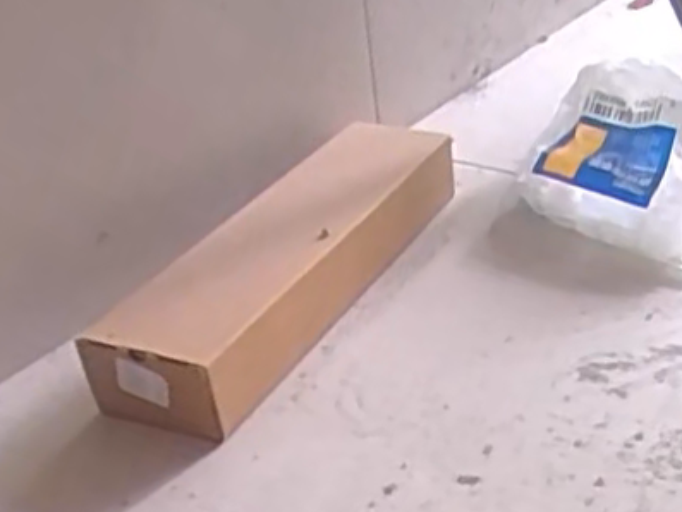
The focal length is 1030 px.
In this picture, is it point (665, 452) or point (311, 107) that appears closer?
point (665, 452)

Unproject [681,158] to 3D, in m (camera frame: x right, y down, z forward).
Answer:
(0.324, -0.095, 0.955)

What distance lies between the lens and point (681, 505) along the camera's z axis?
625 mm

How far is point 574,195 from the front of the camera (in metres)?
0.918

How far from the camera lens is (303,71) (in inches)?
40.93

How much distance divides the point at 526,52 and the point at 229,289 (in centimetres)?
73.3

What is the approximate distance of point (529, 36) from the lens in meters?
1.385

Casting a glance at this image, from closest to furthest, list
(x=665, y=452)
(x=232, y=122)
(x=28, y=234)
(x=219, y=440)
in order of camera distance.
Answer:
1. (x=665, y=452)
2. (x=219, y=440)
3. (x=28, y=234)
4. (x=232, y=122)

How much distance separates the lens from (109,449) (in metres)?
0.760

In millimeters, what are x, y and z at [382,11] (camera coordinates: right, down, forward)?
(48, -264, 1144)

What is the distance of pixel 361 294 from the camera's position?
0.872 m

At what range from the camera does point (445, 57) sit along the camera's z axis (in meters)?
1.200

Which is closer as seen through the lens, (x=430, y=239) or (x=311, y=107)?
(x=430, y=239)

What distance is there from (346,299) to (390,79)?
41.6 cm

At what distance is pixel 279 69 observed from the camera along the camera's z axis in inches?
40.37

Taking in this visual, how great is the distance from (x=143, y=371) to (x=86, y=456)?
0.076 metres

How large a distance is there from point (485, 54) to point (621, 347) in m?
0.561

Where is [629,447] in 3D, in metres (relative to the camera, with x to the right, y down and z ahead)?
(0.197, 0.132, 0.681)

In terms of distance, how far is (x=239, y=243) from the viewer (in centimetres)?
84.1

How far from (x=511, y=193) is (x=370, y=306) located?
0.185 meters

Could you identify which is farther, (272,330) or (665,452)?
(272,330)

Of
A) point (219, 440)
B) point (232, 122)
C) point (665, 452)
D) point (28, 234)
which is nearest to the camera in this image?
point (665, 452)

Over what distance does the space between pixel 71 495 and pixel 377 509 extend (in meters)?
0.209
